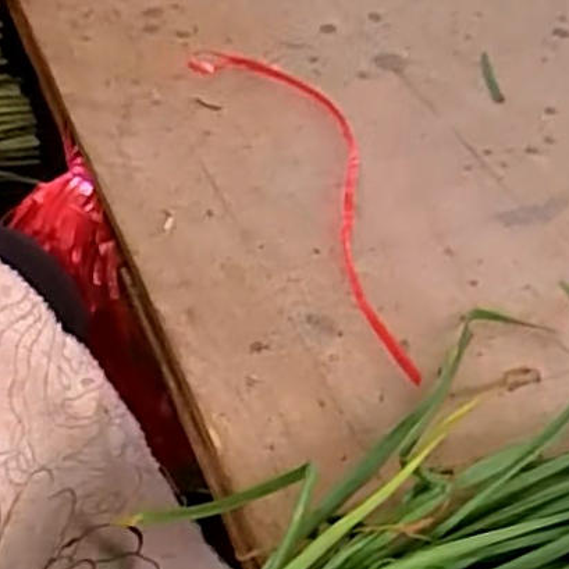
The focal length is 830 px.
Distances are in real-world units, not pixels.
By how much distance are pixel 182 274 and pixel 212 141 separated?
4.44 inches

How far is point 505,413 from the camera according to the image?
1.164 ft

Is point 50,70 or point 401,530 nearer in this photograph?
point 401,530

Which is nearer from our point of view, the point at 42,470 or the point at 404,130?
the point at 42,470

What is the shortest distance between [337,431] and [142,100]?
0.263m

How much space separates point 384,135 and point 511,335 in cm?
16.2

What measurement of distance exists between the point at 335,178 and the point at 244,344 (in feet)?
0.412

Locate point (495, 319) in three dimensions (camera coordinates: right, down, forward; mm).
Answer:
(97, 17, 393)

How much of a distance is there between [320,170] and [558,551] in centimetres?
25.7

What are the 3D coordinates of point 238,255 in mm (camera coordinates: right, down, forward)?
(-23, -14, 421)

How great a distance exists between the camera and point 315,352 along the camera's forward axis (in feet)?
1.219

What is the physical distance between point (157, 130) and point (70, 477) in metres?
0.214

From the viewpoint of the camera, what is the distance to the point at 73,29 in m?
0.567

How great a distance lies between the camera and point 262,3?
0.592 metres

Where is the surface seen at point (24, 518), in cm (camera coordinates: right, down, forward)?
(-11.4, 10.2, 34.7)

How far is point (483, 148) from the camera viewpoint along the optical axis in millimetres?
491

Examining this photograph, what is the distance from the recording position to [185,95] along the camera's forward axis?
517 millimetres

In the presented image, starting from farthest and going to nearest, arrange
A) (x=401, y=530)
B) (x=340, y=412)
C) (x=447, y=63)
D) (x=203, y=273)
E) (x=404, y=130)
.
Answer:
(x=447, y=63) > (x=404, y=130) > (x=203, y=273) > (x=340, y=412) > (x=401, y=530)

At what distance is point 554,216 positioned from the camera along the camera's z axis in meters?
0.453

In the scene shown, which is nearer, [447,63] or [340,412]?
[340,412]

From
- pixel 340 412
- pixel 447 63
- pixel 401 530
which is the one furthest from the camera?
pixel 447 63

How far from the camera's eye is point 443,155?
1.572 feet

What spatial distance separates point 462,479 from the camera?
0.954 feet
